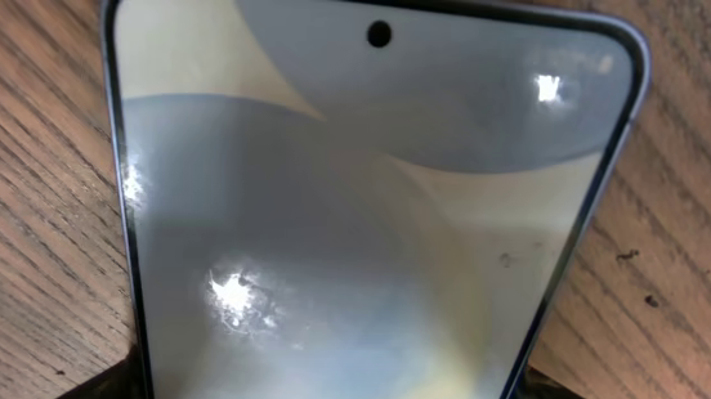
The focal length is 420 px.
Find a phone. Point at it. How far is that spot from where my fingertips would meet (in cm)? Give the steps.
Where the fingertips would meet: pixel (324, 380), depth ≈ 9.5 cm
Phone: pixel (369, 143), depth ≈ 6.5 cm
Ahead = object depth - fingertip depth = 6.5 - 9.5 = -3.0 cm
Right of the fingertips ≈ 0.7 cm
Down from the fingertips ≈ -4.8 cm
Distance = √(ahead² + right² + down²) = √((-3.0)² + 0.7² + (-4.8)²) = 5.7 cm
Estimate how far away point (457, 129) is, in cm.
6.4
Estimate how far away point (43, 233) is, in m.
0.08
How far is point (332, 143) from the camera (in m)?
0.07
